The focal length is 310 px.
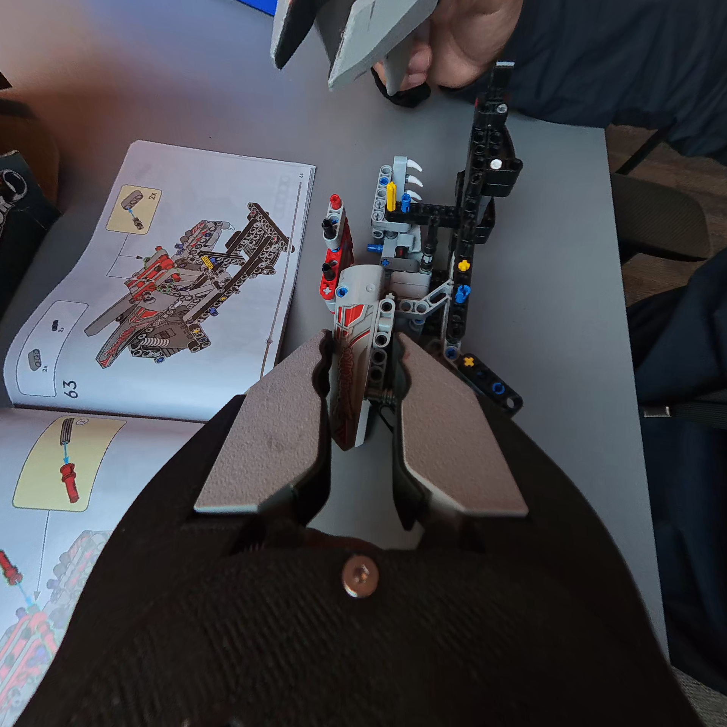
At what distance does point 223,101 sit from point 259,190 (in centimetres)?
9.4

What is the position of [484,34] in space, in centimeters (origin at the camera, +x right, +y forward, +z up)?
(7.8, 19.6, 21.1)

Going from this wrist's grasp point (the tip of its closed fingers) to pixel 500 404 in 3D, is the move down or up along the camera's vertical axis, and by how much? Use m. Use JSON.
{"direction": "down", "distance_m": 0.032}

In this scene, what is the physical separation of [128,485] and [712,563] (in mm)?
312

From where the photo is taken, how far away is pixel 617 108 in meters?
0.26

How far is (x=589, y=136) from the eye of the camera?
0.889 ft

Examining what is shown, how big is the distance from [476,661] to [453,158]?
294mm

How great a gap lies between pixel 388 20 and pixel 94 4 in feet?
1.02

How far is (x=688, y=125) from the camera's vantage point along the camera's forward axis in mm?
272

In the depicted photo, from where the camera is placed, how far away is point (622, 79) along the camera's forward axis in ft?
0.81

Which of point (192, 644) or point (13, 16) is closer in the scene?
point (192, 644)

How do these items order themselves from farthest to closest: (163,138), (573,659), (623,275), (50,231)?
(623,275)
(163,138)
(50,231)
(573,659)

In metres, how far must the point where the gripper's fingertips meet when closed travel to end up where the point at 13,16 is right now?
0.39

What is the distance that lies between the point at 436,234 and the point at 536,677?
0.16 metres

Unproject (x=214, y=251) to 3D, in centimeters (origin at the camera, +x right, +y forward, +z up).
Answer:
(-9.5, 19.6, 7.2)

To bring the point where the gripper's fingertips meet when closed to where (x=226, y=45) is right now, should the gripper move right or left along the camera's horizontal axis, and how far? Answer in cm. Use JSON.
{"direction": "left", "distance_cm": 11.6}

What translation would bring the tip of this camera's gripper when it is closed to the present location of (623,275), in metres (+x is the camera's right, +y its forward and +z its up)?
(1.034, 1.061, 0.334)

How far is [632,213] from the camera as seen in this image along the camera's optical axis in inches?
13.79

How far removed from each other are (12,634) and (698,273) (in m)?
0.46

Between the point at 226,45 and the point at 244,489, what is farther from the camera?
the point at 226,45

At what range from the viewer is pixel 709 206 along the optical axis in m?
1.43

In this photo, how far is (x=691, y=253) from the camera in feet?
1.15

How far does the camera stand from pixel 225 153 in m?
0.22

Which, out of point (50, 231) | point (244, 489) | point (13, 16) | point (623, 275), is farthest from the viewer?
point (623, 275)

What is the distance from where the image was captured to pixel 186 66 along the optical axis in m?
0.25

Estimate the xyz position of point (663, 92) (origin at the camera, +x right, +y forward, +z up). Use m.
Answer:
(0.252, 0.256, 0.227)

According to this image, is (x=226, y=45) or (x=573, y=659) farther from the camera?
(x=226, y=45)
